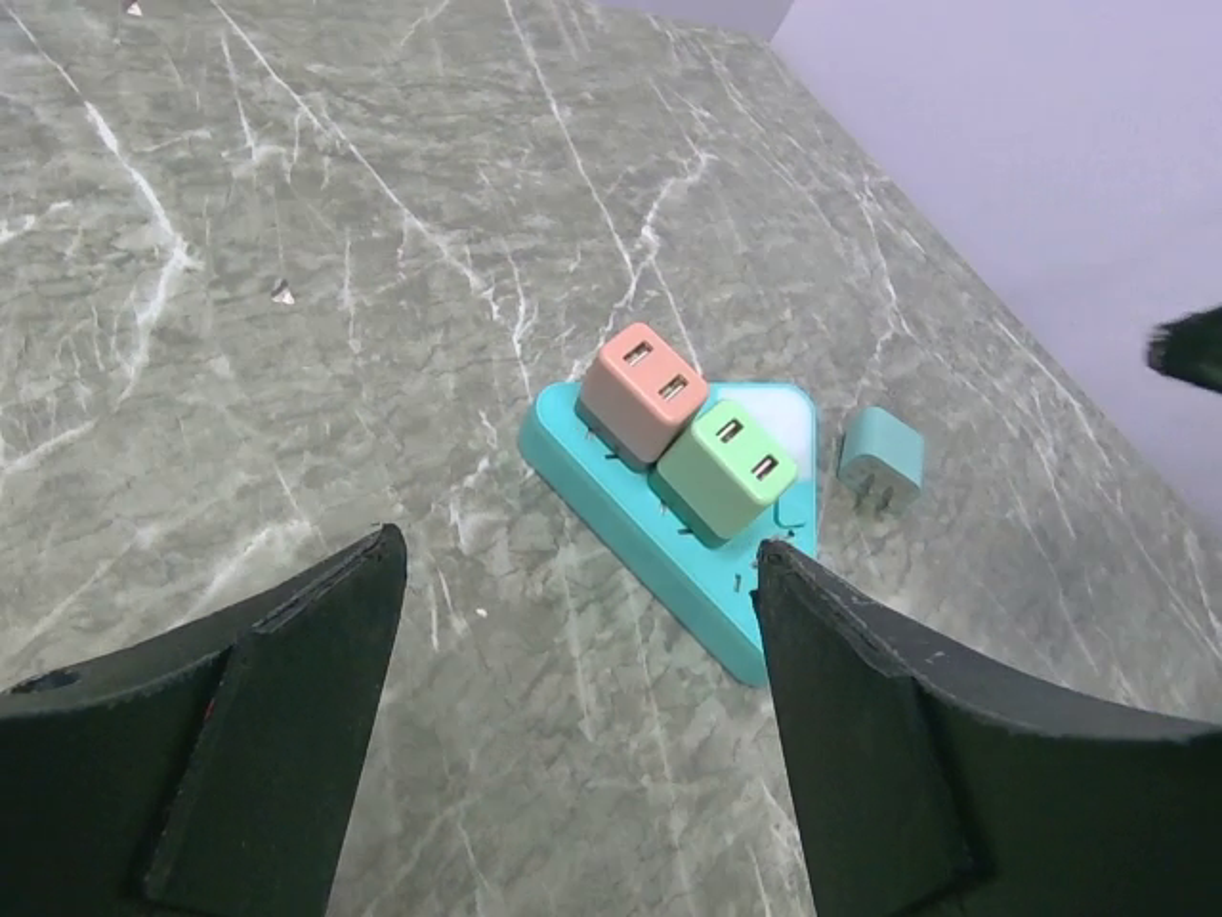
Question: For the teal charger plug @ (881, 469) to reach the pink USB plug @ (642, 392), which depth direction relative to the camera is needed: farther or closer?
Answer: closer

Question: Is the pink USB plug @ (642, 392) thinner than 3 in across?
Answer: Yes

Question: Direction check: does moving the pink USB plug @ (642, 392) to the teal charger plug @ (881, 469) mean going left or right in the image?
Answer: right

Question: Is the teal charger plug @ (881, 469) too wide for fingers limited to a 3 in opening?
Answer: No

